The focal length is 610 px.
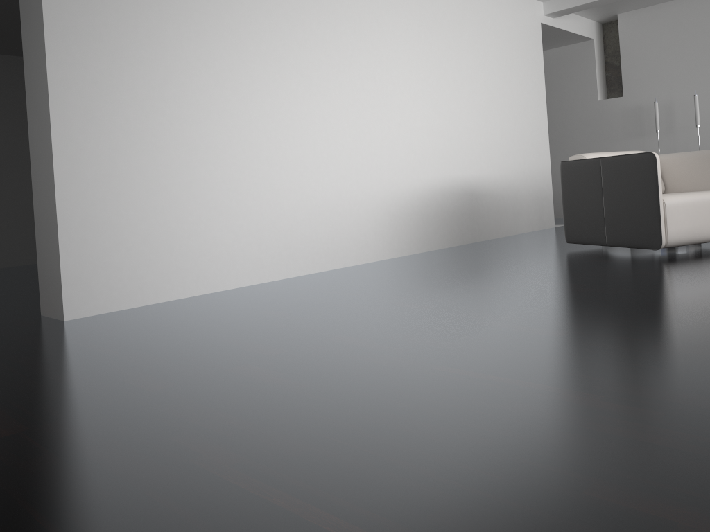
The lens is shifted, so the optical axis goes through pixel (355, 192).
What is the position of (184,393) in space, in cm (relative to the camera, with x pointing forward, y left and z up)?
(173, 48, -57)

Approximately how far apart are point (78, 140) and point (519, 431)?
2.64 meters

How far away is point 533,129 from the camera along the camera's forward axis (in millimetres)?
6491

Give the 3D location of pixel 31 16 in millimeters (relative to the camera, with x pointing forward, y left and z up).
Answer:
(3125, 1656, 901)

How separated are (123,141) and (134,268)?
684 millimetres

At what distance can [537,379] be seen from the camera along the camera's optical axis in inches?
64.4

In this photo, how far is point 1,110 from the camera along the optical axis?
647 centimetres

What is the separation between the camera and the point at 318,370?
6.10 ft

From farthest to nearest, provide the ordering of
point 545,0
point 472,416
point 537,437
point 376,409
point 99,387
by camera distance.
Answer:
point 545,0
point 99,387
point 376,409
point 472,416
point 537,437

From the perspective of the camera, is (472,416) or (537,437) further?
(472,416)

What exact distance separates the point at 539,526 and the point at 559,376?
2.49 feet

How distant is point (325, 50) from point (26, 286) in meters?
2.86

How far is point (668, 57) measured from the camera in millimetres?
7132

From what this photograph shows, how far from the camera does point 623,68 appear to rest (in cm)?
749

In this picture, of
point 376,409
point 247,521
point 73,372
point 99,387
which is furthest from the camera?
point 73,372

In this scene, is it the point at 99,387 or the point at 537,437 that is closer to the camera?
the point at 537,437

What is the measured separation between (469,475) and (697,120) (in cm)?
669

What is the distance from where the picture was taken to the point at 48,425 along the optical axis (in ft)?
5.07

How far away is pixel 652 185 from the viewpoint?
12.4 ft

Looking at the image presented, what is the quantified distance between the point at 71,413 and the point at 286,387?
1.87ft

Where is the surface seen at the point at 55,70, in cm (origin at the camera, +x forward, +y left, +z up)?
(304, 149, 61)

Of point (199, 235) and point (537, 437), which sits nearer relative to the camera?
point (537, 437)

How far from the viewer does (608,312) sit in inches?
93.4
